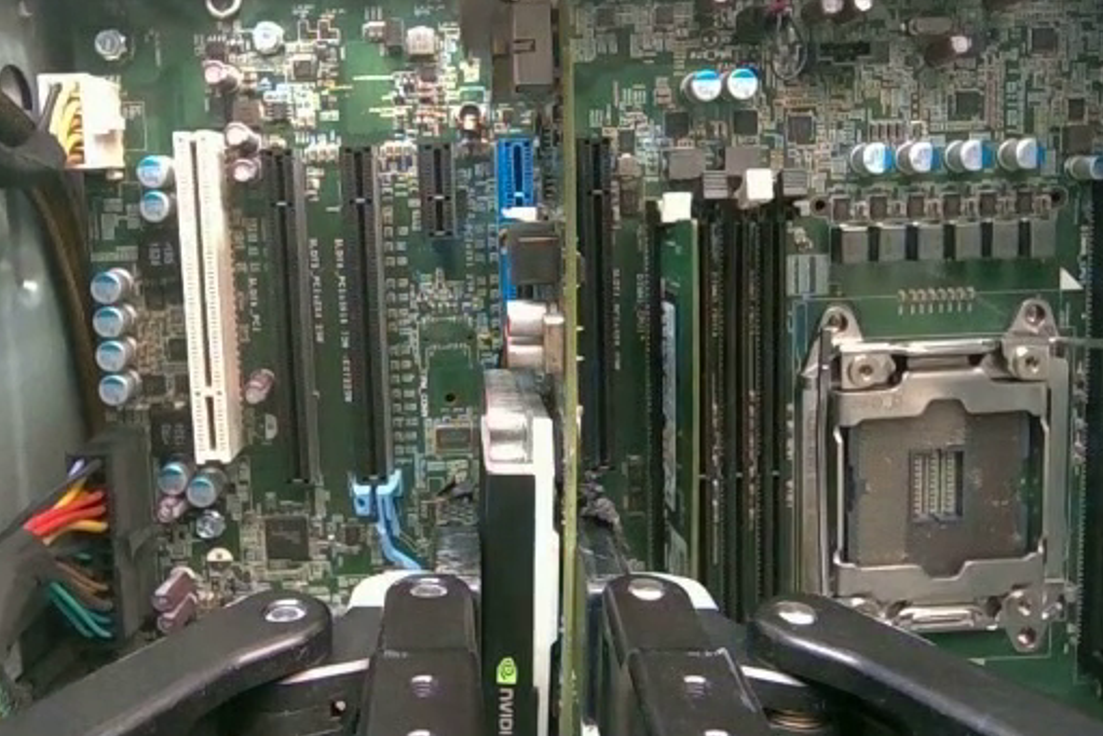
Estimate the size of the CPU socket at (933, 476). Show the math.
True size ≈ 8.2 cm
Opposite edges: (933, 342), (933, 629)
Apparent size = 629 - 342 = 287 px
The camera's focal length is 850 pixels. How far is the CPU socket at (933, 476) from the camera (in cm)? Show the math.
Depth = focal length × true size / apparent size = 850 × 8.2 / 287 = 24.3 cm
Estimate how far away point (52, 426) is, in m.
0.22
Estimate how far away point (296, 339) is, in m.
0.23
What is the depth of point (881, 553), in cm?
23.7
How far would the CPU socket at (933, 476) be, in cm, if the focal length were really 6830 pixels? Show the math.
Depth = focal length × true size / apparent size = 6830 × 8.2 / 287 = 195.1 cm
